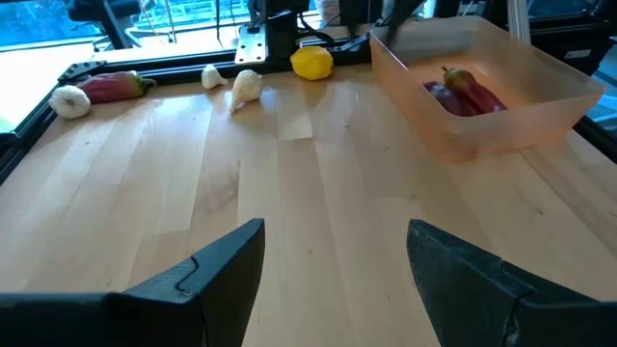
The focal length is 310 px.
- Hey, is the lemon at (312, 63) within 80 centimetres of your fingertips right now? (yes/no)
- Yes.
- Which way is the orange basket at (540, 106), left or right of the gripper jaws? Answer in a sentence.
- Relative to the gripper, the orange basket at (540, 106) is on the right.
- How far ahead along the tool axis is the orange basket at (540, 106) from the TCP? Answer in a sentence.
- The gripper's remaining advance to be level with the orange basket at (540, 106) is 9.3 inches.
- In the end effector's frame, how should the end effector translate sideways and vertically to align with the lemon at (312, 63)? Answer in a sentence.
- To line the gripper up with the lemon at (312, 63) in its own frame, it should move 0.4 inches left and 2.2 inches up.
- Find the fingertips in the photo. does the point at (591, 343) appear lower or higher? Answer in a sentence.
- In the photo, the point at (591, 343) appears lower than the fingertips.
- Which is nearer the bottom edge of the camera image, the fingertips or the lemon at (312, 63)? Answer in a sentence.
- The fingertips are nearer the bottom of the camera image than the lemon at (312, 63).
